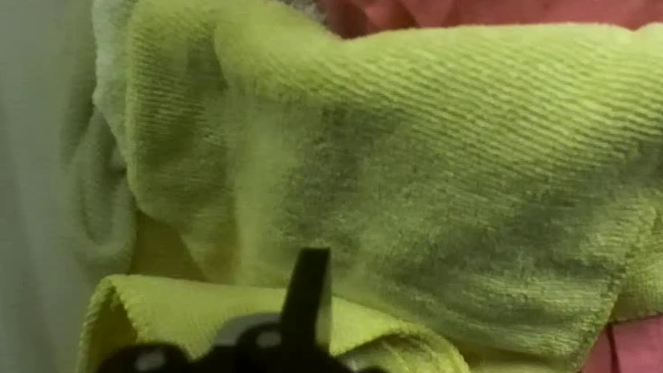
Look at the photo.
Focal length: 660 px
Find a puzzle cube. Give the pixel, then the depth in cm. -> There isn't a puzzle cube in this view.
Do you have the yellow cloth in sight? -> yes
